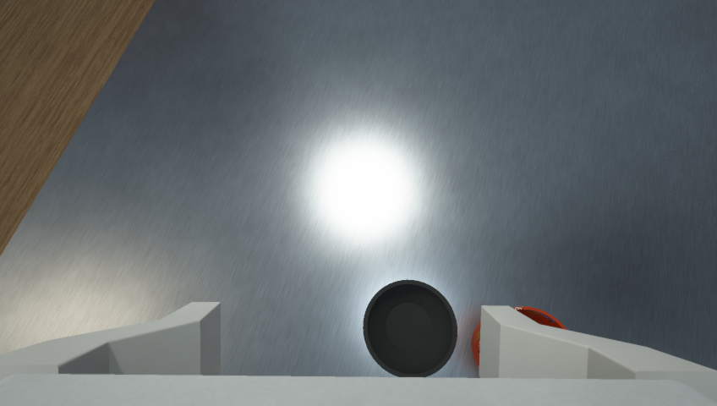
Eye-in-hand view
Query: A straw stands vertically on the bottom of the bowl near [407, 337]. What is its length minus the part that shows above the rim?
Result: about 2.6 cm
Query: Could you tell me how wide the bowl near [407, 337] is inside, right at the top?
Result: about 8.0 cm
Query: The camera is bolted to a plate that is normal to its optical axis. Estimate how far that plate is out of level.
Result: about 19°
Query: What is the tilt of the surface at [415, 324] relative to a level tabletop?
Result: about 0°
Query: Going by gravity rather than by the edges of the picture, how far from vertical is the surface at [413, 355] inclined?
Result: about 46°
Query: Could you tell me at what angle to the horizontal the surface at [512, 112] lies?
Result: about 0°
